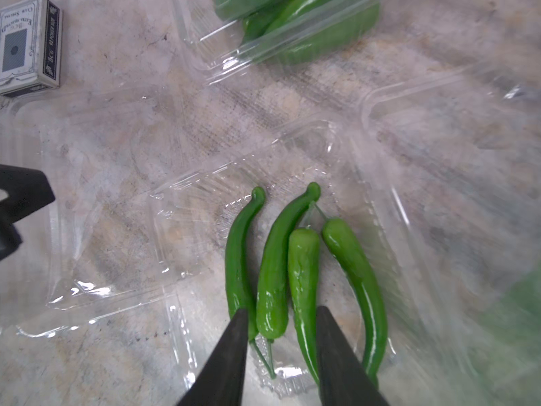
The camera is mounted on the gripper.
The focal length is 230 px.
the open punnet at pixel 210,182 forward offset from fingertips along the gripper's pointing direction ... 11.6 cm
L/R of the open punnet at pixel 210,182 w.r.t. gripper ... left
